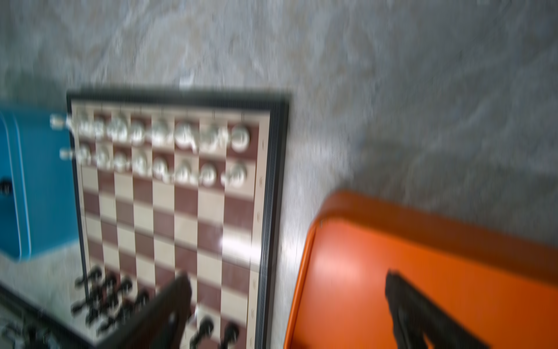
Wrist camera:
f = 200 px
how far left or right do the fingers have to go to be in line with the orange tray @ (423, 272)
Right: 107 mm.

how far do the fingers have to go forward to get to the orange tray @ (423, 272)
40 mm.

